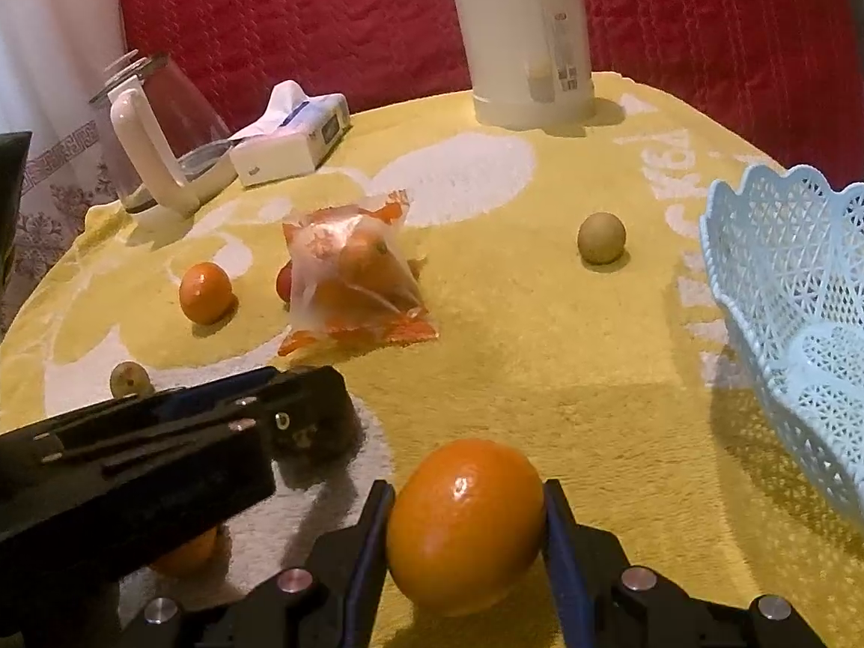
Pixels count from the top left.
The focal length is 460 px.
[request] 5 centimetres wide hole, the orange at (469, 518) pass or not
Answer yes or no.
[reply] yes
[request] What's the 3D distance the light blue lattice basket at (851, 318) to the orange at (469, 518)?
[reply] 21.7 centimetres
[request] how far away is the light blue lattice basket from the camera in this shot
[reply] 16.9 centimetres
